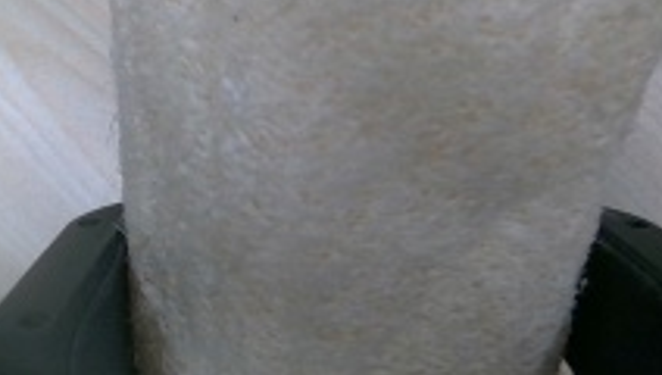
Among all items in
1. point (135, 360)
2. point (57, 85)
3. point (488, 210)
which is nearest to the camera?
point (488, 210)

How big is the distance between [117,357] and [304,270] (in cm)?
3.1

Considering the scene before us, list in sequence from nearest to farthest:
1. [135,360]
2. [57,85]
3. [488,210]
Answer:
[488,210] → [135,360] → [57,85]

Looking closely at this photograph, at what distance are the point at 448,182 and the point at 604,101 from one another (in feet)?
0.054

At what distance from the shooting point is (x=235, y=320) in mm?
73

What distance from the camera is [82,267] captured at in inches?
3.15

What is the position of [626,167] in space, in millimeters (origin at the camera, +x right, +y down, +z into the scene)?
(62, -4, 148)

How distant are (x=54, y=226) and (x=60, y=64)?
4.3 centimetres

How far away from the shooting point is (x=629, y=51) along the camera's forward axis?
0.209 ft

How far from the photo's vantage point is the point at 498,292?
0.072 m

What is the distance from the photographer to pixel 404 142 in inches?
2.43

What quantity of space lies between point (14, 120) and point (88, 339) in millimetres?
116

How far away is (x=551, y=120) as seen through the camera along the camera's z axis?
0.064 metres

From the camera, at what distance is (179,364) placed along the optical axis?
0.080 metres

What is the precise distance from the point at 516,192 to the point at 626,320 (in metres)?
0.030

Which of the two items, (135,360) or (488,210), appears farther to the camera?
(135,360)

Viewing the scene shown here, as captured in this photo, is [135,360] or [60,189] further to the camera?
[60,189]

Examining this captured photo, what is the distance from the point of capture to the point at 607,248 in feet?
0.292

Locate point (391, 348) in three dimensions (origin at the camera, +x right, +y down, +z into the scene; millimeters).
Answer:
(6, 17, 72)

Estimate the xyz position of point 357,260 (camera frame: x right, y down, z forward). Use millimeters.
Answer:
(3, 7, 67)

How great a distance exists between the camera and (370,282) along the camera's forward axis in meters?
0.068
